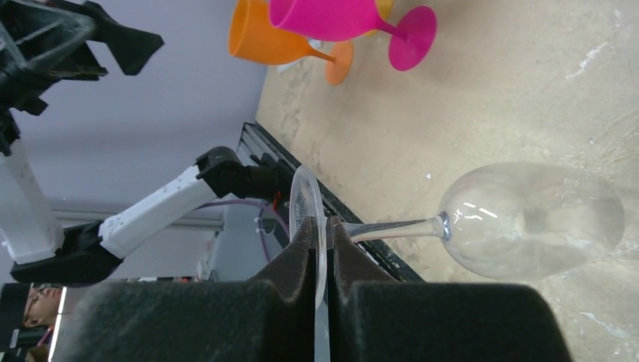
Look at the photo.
depth at the point at [583, 118] (centimeters) ... 23
farther one between the point at [625, 180] and the point at [274, 186] ... point at [274, 186]
d(the point at [625, 180], the point at [151, 169]) (centimeters) ... 87
